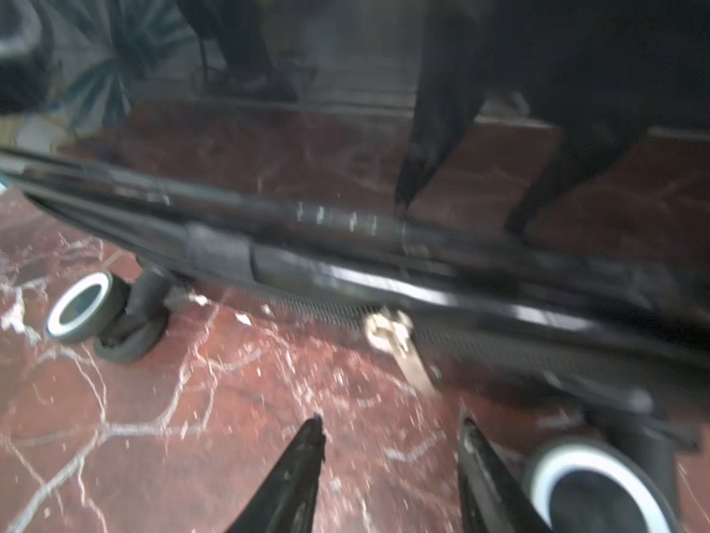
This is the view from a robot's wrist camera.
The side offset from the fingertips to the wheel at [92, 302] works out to 21.8cm left.
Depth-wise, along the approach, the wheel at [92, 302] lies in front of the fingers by 12.0cm.
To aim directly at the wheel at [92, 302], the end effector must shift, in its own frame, down.
